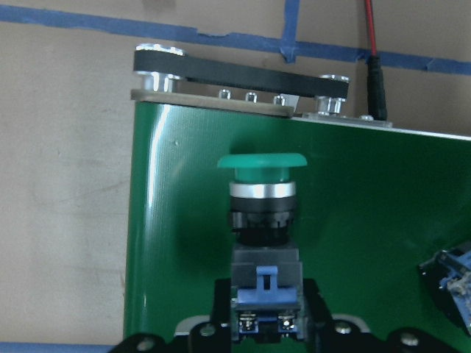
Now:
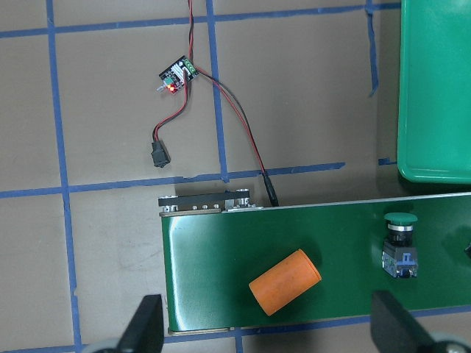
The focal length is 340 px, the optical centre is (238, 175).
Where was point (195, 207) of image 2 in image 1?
[226, 93]
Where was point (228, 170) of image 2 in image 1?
[298, 37]
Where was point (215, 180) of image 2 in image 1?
[267, 52]
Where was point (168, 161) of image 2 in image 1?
out of view
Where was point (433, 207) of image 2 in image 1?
out of view
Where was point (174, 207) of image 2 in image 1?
[174, 79]
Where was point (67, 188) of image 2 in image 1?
out of view
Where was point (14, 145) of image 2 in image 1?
out of view
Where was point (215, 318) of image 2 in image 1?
out of view
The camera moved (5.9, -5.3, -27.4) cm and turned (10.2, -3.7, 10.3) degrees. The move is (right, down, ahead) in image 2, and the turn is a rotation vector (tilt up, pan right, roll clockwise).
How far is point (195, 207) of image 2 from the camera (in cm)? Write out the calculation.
Match in image 1: (226, 93)
Lens distortion: small
With the camera's turn undone = (226, 93) rotated by (-10.2, 3.7, -10.3) degrees = (239, 156)
Shift in y = 156 - 207 = -51 px
Pixels from centre = 156 - 175 = -19 px
Depth = (focal length · move down - pixels from centre · move ahead) / shift = (340 · (-5.3) - (-19) · (-27.4)) / (-51) = (-1802 - 520.6) / (-51) = -2322.6 / (-51) = 45.5 cm
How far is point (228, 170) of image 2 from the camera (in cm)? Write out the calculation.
Match in image 1: (298, 37)
Lens distortion: small
With the camera's turn undone = (298, 37) rotated by (-10.2, 3.7, -10.3) degrees = (297, 92)
Shift in y = 92 - 170 = -78 px
Pixels from centre = 92 - 175 = -83 px
Depth = (focal length · move down - pixels from centre · move ahead) / shift = (340 · (-5.3) - (-83) · (-27.4)) / (-78) = (-1802 - 2274.2) / (-78) = -4076.2 / (-78) = 52.3 cm
